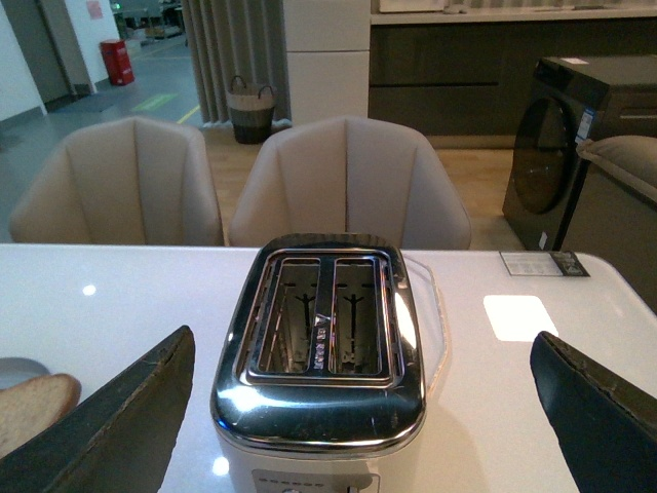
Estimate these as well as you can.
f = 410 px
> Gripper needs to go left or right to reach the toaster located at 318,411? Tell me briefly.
Left, that's it.
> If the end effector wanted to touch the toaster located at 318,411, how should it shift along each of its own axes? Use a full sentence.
Move 0.6 in to the left, 6.0 in down and 4.0 in forward.
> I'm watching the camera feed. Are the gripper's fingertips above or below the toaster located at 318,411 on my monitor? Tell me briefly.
The gripper's fingertips appear above the toaster located at 318,411 in the image.
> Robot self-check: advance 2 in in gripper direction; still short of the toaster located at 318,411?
Yes
